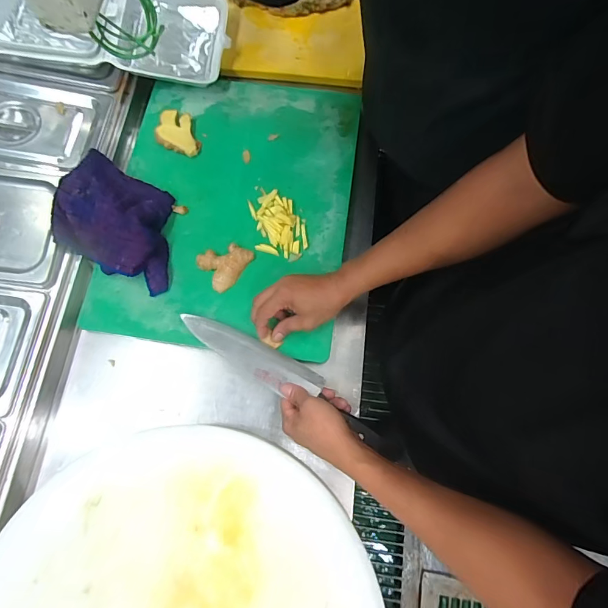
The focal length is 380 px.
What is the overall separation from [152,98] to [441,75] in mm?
470

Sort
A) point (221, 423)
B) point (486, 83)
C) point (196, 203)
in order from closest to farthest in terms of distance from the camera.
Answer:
point (486, 83) < point (221, 423) < point (196, 203)

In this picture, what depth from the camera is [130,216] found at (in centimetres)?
50.0

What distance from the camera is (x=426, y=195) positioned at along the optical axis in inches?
25.48

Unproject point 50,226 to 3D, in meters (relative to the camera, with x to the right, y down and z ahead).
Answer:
(-0.340, -0.104, 0.508)

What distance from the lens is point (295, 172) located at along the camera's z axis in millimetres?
577

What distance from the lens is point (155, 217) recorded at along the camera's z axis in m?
0.53

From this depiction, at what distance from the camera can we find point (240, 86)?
2.024 feet

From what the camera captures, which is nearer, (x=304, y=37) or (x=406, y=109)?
(x=406, y=109)

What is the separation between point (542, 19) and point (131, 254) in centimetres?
48.2

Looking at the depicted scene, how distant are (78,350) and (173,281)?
0.15 meters

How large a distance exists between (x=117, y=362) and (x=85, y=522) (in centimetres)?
18.6

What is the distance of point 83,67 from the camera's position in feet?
1.90

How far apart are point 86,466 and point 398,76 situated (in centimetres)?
55.0

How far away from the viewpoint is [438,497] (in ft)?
1.13

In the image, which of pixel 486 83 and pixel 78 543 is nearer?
pixel 486 83

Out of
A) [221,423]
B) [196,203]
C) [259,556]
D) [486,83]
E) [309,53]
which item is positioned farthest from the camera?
[309,53]

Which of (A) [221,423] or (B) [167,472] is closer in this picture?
(B) [167,472]

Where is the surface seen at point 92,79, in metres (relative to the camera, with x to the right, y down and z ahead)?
(-0.324, -0.345, 0.583)

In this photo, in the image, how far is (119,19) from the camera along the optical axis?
0.59 metres

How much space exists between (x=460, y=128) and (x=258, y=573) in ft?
1.66

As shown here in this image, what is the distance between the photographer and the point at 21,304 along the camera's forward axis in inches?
19.20

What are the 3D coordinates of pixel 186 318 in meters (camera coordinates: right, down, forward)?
(-0.156, 0.019, 0.502)
